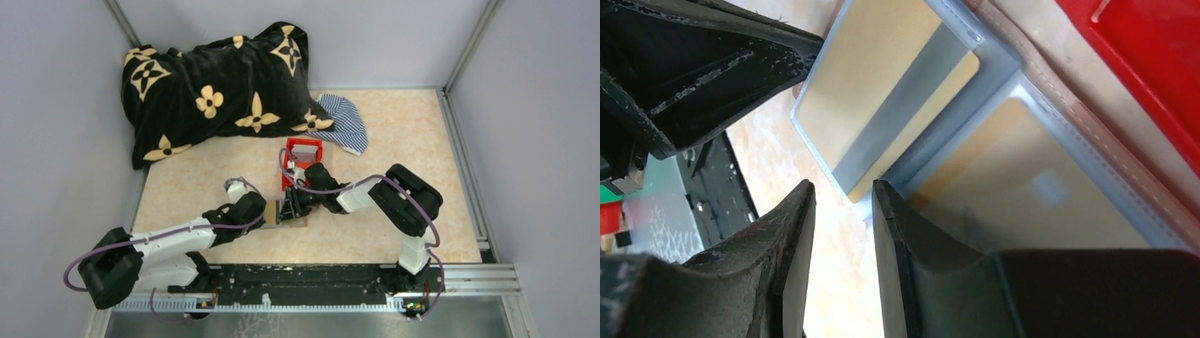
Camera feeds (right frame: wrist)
Input: In this picture, the red bin at <1139, 40> is left of the gripper or right?
Output: right
